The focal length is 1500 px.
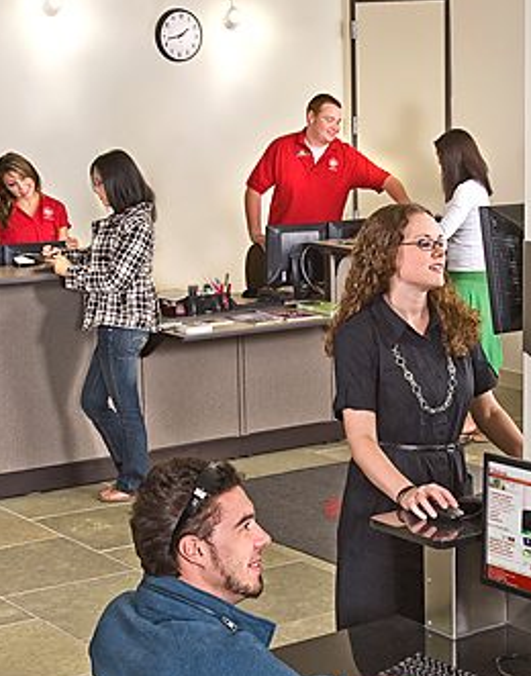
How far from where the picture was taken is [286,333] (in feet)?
26.2

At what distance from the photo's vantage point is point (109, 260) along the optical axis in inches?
274

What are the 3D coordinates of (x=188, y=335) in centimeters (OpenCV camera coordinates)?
(-37, -1, 727)

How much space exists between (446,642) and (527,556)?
316 millimetres

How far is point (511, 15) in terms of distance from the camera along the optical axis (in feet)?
32.1

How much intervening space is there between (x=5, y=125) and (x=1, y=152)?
0.18 meters

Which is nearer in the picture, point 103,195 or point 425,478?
point 425,478

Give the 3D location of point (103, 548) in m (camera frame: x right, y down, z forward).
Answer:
(-0.70, 0.91, 6.46)

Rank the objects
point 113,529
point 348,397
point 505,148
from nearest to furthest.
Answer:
point 348,397
point 113,529
point 505,148

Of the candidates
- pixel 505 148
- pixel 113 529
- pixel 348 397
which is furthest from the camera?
pixel 505 148

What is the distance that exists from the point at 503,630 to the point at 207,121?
8002 mm

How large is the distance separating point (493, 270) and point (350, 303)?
0.36m

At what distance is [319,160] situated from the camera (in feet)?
30.5

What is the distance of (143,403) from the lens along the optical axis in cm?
762

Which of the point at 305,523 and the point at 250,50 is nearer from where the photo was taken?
the point at 305,523

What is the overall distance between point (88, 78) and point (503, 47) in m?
2.80

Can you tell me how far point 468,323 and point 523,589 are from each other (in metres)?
0.88

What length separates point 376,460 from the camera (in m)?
3.53

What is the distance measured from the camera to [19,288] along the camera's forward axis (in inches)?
284

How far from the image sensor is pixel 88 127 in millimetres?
10371

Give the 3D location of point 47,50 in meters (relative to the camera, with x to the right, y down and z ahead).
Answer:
(-1.45, -1.91, 10.16)

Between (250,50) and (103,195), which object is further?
(250,50)

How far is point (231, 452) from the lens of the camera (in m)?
7.96
